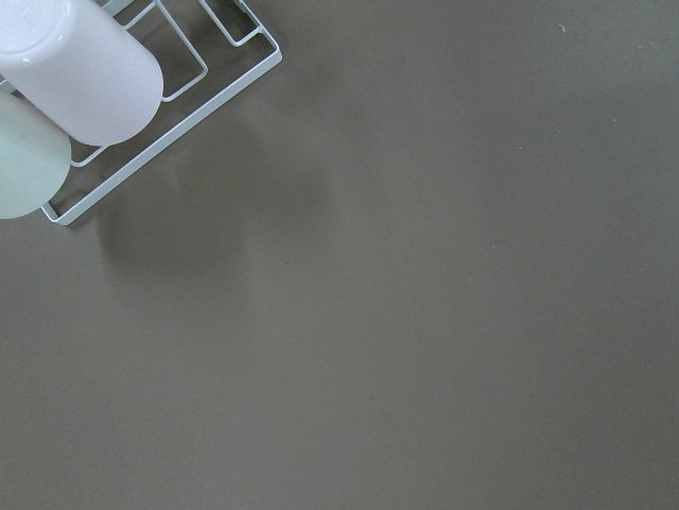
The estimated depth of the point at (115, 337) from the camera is 0.38 meters.
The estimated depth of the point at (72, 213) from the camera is 0.39 meters.
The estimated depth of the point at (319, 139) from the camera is 0.39 meters.
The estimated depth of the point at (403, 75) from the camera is 0.40 meters.
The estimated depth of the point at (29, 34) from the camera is 0.24 meters.
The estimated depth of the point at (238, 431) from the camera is 0.37 meters.
